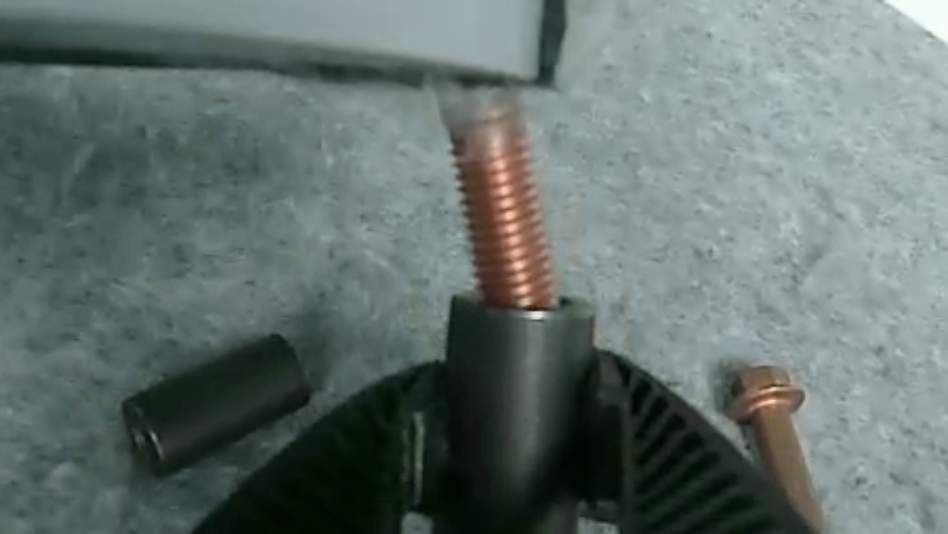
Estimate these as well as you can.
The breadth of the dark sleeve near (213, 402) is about 1.7cm.
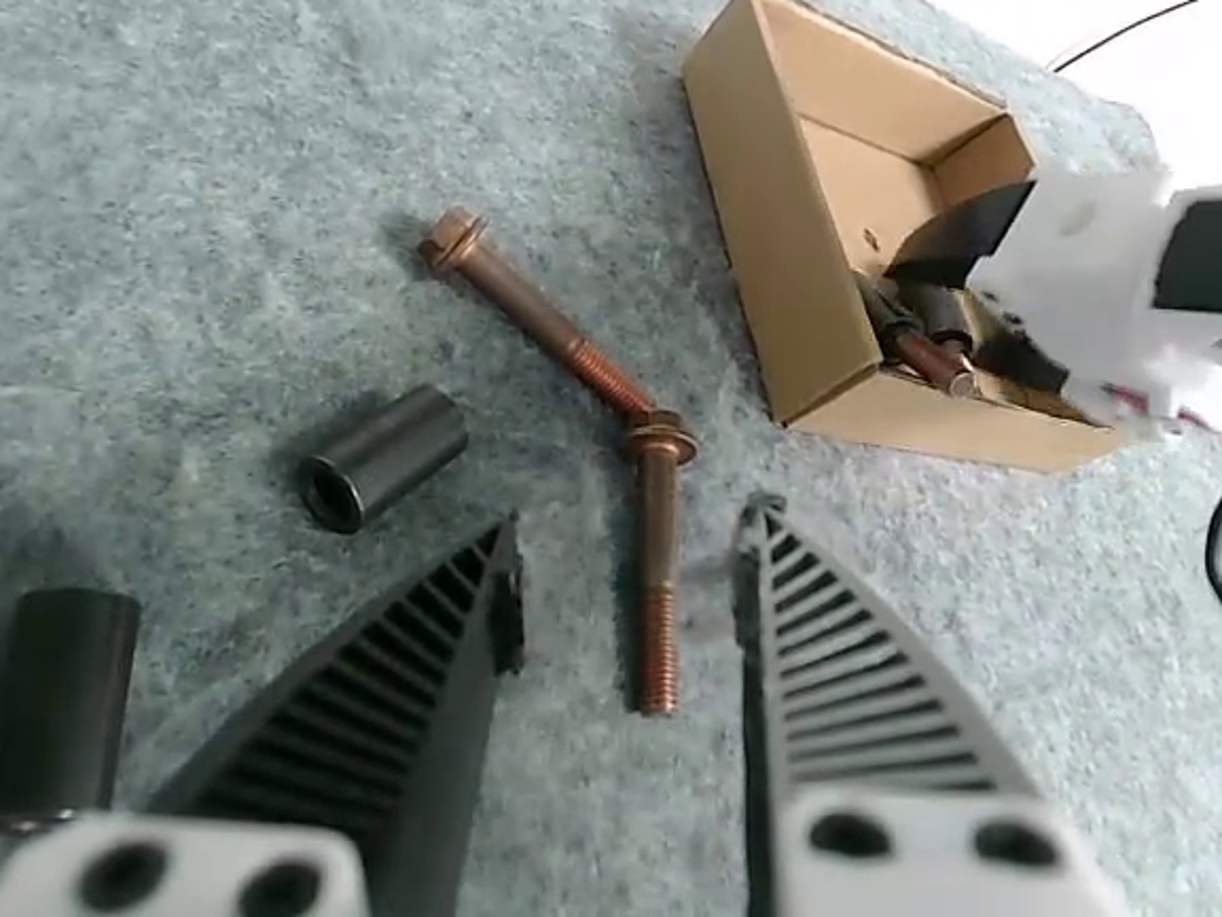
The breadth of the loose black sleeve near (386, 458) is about 1.6cm.
